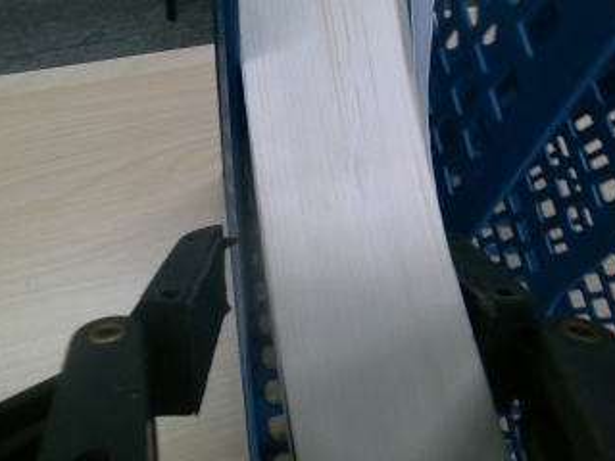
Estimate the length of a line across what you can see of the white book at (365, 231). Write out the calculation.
Real size ≈ 3.4 cm
Edges: (265, 250), (439, 218)
Size in the image = √((439 − 265)² + (250 − 218)²) = 177 px
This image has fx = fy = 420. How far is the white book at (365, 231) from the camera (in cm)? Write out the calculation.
Distance from the camera = focal length × real size ÷ size in the image = 420 × 3.4 ÷ 177 = 8.1 cm
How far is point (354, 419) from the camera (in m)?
0.07
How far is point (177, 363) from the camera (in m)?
0.08
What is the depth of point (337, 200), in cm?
8.2
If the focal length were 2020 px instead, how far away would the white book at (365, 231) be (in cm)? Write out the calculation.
Distance from the camera = focal length × real size ÷ size in the image = 2020 × 3.4 ÷ 177 = 38.8 cm
